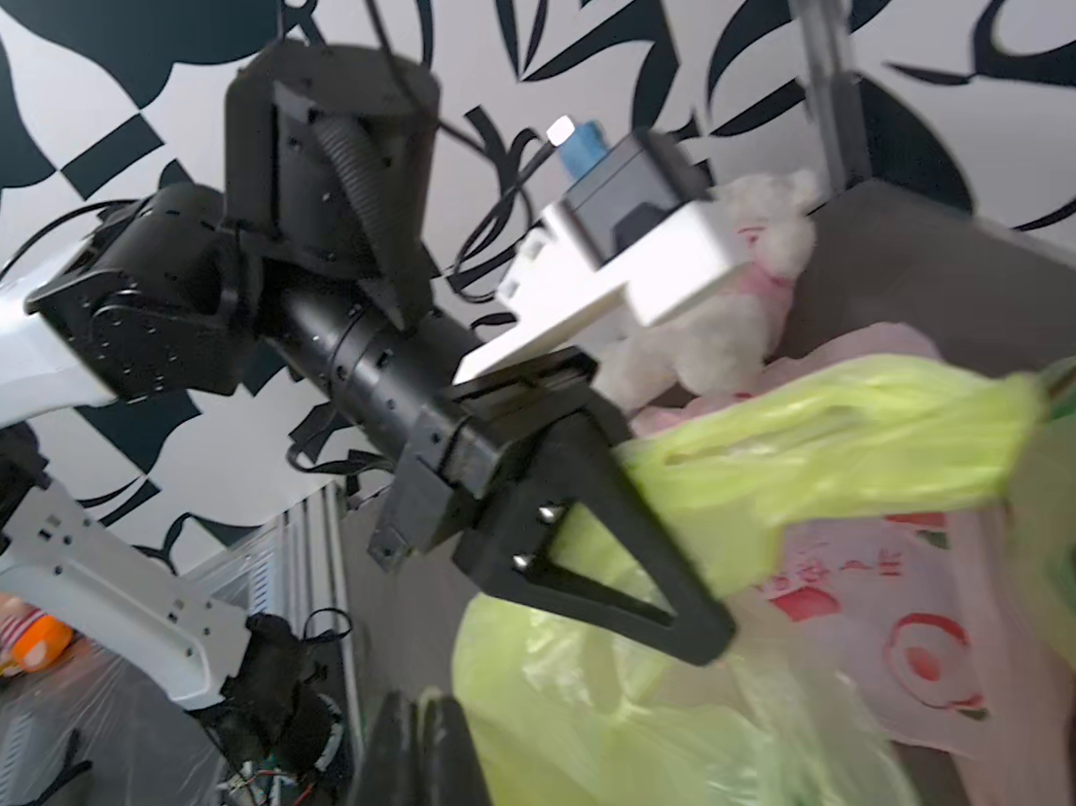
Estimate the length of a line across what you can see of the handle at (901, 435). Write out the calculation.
True size ≈ 9.2 cm
Opposite edges: (666, 524), (1032, 387)
Size in the image = √((1032 - 666)² + (524 - 387)²) = 391 px
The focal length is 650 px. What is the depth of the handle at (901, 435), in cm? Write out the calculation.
Depth = focal length × true size / size in the image = 650 × 9.2 / 391 = 15.3 cm
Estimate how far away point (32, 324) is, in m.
0.273
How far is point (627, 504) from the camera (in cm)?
19.9
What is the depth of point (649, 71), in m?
0.698
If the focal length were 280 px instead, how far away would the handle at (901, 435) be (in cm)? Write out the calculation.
Depth = focal length × true size / size in the image = 280 × 9.2 / 391 = 6.6 cm
